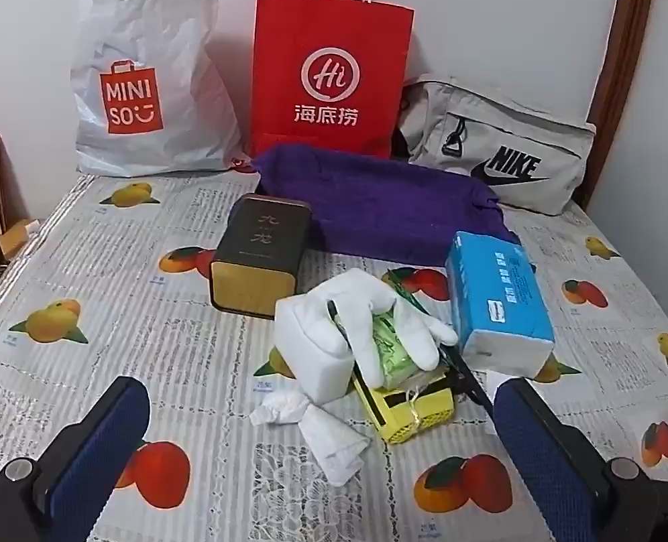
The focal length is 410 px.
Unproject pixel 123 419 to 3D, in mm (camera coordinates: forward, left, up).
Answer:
(87, 51, -37)

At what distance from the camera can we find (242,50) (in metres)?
0.618

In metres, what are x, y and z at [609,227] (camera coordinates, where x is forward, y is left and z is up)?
(0.766, -0.613, 0.093)

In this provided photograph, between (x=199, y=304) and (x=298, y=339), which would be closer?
(x=298, y=339)

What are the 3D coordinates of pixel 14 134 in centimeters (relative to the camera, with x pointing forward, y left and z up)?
(62.0, 65.0, 27.7)

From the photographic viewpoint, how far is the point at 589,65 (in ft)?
2.237

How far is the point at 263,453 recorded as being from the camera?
0.917ft

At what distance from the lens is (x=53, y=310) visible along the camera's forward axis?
344mm

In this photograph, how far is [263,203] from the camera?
427mm

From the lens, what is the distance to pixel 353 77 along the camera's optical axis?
562 mm

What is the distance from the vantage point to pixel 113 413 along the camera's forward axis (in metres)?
0.083

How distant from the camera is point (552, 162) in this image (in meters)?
0.610

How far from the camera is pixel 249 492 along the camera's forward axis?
25.4 centimetres

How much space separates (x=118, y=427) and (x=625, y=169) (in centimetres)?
95.6

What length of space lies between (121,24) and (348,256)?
410 mm

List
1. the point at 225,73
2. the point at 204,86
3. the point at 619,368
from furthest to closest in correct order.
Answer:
the point at 225,73, the point at 204,86, the point at 619,368

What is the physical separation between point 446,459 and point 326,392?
11.1 centimetres

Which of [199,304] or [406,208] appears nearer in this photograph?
[199,304]

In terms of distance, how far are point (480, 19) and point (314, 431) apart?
0.723 meters

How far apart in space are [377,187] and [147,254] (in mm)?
347

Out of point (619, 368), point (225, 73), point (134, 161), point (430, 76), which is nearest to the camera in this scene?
point (619, 368)

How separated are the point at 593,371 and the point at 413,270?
24.4 cm

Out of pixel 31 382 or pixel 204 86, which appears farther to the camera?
pixel 204 86
